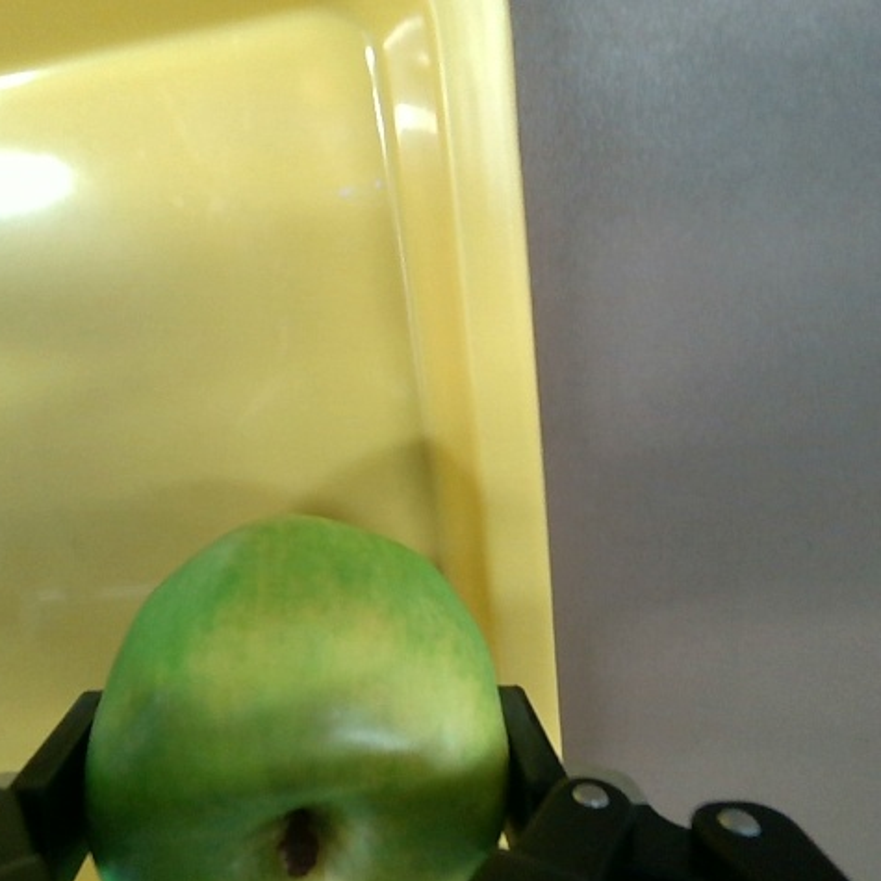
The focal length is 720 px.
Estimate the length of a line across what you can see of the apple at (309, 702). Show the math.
True size ≈ 6.7 cm
Edges: (101, 702), (499, 702)
Apparent size = 499 - 101 = 398 px
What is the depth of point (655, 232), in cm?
16.5
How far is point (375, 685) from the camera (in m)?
0.110
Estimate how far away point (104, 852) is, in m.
0.113
